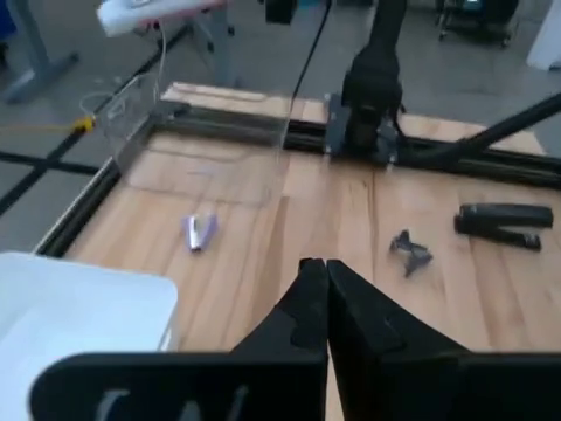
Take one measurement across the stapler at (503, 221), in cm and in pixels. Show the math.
True span ≈ 5.6 cm
Edge pixels: (499, 241), (507, 203)
Span in pixels = sqrt((507 - 499)^2 + (241 - 203)^2) = 39 px
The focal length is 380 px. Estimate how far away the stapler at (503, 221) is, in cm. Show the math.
Depth = focal length * true span / span in pixels = 380 * 5.6 / 39 = 54.6 cm
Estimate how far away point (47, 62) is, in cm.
249.0
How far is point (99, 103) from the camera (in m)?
2.333
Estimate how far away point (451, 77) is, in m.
2.860
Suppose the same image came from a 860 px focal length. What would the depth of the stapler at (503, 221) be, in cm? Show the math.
Depth = focal length * true span / span in pixels = 860 * 5.6 / 39 = 123.5 cm
